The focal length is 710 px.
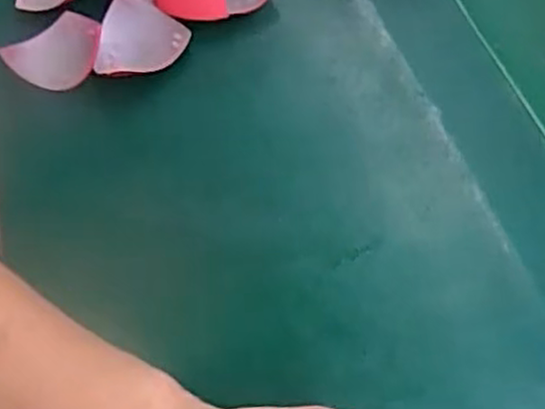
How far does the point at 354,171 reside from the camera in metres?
0.399

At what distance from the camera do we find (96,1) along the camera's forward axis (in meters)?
0.473

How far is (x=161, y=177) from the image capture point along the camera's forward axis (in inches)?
16.51

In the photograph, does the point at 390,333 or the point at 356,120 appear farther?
the point at 356,120

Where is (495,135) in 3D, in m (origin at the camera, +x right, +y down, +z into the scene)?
(0.129, -0.040, 0.401)

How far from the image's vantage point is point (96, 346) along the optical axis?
32.2 cm

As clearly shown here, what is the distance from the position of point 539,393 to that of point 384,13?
0.837 ft

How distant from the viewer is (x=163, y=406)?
0.998 feet

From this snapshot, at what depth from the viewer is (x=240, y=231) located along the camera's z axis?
0.388 metres

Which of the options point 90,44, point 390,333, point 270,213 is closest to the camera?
point 390,333

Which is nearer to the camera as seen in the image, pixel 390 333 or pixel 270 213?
pixel 390 333

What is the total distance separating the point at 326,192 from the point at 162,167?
0.098m

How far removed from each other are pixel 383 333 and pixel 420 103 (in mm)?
142

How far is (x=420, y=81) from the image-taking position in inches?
16.57

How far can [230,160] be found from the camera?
1.368 ft

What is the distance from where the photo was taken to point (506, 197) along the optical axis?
1.263ft

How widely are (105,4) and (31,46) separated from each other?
52mm

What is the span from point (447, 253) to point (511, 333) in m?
0.051

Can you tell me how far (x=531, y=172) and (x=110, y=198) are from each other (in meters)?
0.238

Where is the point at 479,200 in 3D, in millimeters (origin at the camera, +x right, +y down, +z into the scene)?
(111, -2, 374)

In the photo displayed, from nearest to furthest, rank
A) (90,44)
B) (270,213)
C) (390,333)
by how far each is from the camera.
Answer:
(390,333), (270,213), (90,44)

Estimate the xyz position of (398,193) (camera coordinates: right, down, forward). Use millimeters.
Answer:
(69, -6, 386)
